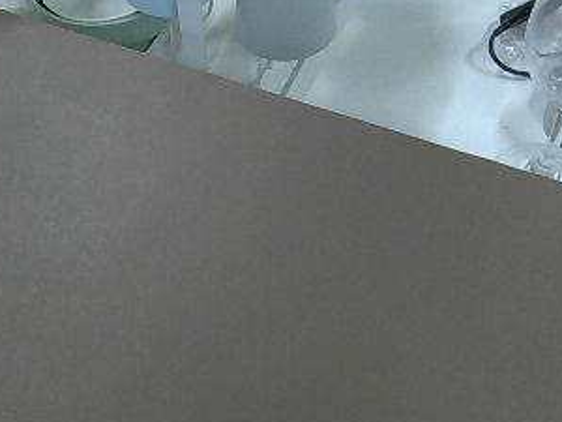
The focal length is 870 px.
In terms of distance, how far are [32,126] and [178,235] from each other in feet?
0.437

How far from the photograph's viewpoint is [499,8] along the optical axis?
2.527ft

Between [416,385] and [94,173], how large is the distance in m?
0.234

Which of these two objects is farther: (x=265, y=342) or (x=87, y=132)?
(x=87, y=132)

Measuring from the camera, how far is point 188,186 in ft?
1.739

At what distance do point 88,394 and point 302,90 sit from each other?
1.119 ft

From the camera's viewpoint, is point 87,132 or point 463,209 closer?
point 463,209

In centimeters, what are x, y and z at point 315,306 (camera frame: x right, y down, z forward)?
(1.9, 5.3, 47.9)

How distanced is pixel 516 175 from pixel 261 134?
6.19 inches

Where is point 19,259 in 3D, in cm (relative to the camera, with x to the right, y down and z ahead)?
(-15.2, 2.8, 50.1)

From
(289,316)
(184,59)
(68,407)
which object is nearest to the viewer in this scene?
(68,407)

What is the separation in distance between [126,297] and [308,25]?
24.1 cm

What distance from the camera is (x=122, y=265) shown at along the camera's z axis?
49.7 cm

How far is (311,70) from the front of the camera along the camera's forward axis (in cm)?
72.4

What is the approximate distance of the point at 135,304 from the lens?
0.482m

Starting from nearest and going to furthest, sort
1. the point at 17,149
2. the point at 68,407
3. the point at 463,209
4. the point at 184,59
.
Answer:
the point at 68,407, the point at 463,209, the point at 17,149, the point at 184,59

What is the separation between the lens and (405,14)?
0.769 meters

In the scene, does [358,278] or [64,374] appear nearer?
[64,374]

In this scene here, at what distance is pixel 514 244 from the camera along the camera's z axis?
0.501 m

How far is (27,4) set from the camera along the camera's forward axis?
72.1 cm

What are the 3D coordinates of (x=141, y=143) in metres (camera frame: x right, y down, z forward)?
(-0.089, -0.043, 0.551)

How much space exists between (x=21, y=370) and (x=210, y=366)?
0.101m

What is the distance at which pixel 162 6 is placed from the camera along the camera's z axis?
2.100 feet
